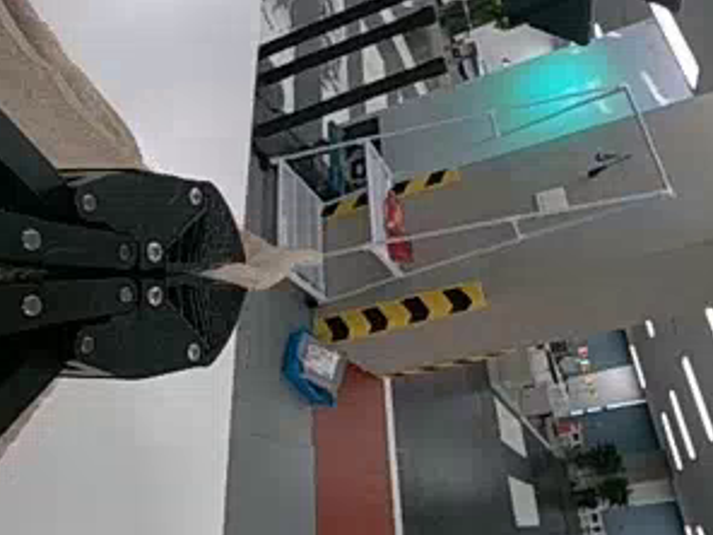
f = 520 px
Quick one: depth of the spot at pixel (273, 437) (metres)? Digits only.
1.96
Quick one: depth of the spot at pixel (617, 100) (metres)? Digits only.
2.23
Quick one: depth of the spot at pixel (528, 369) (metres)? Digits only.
6.83
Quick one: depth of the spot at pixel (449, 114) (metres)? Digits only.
2.65
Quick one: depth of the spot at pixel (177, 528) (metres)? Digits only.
0.40
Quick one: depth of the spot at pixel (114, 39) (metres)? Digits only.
0.48
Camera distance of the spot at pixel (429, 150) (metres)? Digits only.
2.57
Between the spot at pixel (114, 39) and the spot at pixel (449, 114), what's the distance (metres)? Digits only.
2.35
